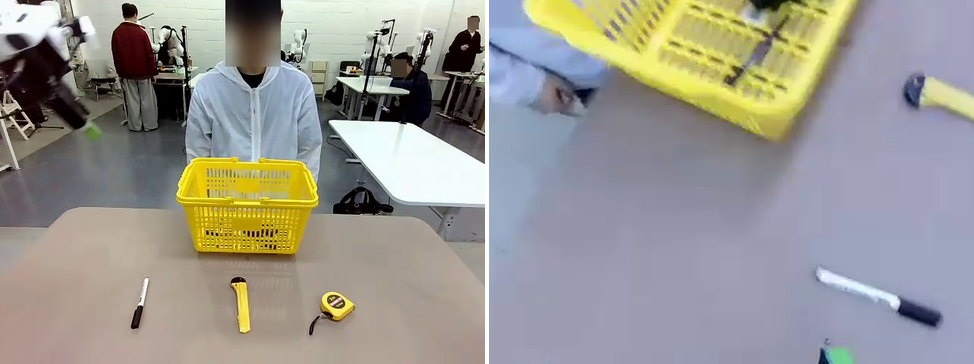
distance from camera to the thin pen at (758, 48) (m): 0.571
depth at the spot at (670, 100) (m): 0.577
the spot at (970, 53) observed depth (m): 0.543
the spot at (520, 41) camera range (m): 0.706
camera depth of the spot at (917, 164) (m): 0.524
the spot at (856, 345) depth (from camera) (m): 0.491
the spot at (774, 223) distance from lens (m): 0.530
